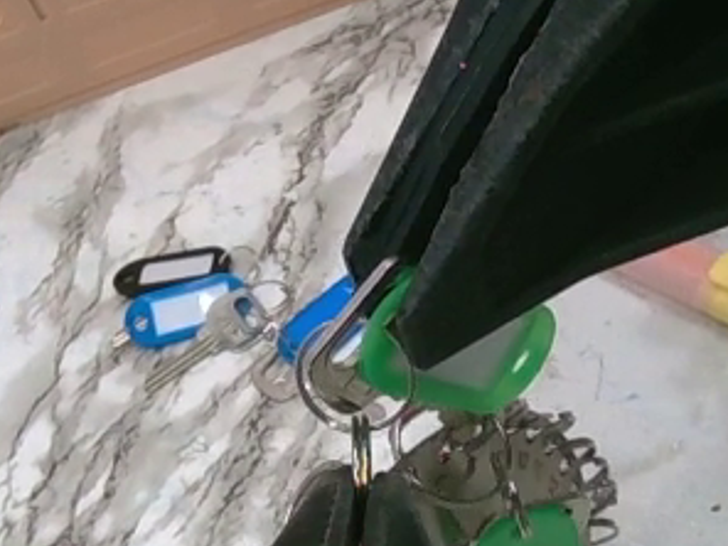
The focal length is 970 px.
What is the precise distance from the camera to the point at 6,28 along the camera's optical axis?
44.6cm

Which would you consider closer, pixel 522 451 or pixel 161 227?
pixel 522 451

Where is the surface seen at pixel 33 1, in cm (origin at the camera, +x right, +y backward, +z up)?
(-14.5, -44.3, 11.8)

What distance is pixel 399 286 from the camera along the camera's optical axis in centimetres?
13.6

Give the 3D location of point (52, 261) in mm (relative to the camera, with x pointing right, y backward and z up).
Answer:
(-130, -413, 4)

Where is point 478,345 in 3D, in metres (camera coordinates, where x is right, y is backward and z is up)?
(0.019, -0.155, -0.012)

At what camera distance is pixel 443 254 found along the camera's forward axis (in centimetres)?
12.8

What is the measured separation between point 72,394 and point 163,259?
0.067 meters

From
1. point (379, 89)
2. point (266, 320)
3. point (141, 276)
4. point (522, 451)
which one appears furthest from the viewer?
point (379, 89)

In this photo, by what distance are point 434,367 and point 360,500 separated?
3.0 cm

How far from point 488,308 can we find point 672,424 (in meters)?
0.187

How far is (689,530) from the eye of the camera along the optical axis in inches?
10.91

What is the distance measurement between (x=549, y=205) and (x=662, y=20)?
27mm

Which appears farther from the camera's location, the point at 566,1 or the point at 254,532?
the point at 254,532

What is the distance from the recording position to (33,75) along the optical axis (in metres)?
0.465

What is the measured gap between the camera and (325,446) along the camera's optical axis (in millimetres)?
323

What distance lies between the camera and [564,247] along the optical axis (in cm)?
13.9

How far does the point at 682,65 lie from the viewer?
12.6cm

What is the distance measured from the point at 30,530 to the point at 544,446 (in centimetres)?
21.4

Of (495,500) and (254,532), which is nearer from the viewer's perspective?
(495,500)

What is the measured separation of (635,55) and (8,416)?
0.304 m

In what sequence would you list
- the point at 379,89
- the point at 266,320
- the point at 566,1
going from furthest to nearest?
1. the point at 379,89
2. the point at 266,320
3. the point at 566,1

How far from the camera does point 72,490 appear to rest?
13.20 inches
